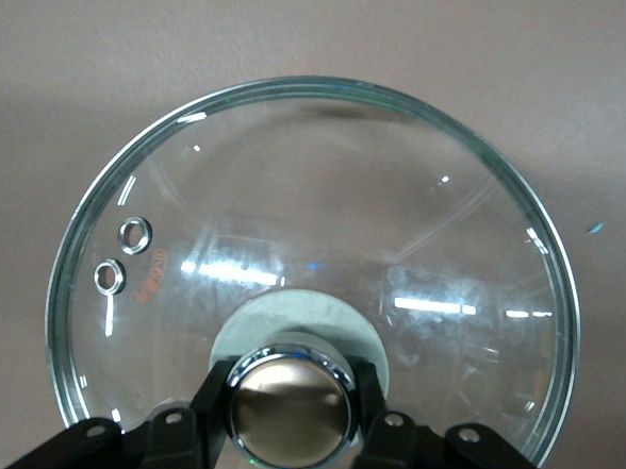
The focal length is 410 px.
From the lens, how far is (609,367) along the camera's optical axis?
0.250 metres

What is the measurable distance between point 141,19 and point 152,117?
0.052m

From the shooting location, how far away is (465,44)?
0.217 meters

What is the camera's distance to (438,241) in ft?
0.792

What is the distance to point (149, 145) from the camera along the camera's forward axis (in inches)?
7.43

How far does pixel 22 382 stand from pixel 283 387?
0.864ft

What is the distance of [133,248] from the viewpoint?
0.231 meters

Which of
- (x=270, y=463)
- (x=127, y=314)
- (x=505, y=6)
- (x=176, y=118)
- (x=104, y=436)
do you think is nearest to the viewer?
(x=104, y=436)

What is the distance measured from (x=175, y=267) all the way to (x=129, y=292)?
0.093 ft

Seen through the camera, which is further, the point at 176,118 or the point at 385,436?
the point at 176,118

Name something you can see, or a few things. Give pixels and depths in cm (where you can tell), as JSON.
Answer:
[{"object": "copper-coloured knob", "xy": [291, 405], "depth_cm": 13.6}, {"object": "glass lid", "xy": [328, 197]}]

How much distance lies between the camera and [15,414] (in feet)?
1.001

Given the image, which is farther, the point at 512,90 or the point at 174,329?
the point at 174,329

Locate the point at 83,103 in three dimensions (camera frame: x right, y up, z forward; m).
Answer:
(-0.135, 0.077, 0.245)

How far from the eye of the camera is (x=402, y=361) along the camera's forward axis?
0.799 ft

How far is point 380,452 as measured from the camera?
0.096 metres

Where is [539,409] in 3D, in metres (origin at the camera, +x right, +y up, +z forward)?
(0.110, -0.086, 0.196)

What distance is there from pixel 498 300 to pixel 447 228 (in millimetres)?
50
